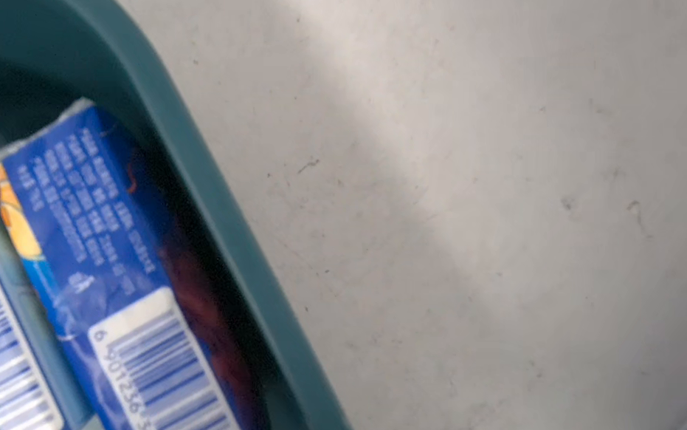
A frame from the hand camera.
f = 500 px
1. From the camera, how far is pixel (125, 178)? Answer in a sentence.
Along the camera's viewing axis, pixel (125, 178) is 8.7 cm out.
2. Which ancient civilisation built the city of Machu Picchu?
Machu Picchu was built by the Inca civilisation.
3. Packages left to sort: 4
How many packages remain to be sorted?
4 packages
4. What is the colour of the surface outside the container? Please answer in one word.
Grey
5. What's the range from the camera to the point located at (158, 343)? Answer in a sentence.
The depth of the point located at (158, 343) is 8.6 cm.
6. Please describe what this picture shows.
The picture shows part of a teal container holding packaged items with printed barcodes, resting on a pale, lightly marked surface.
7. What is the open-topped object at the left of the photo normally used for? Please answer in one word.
Storage
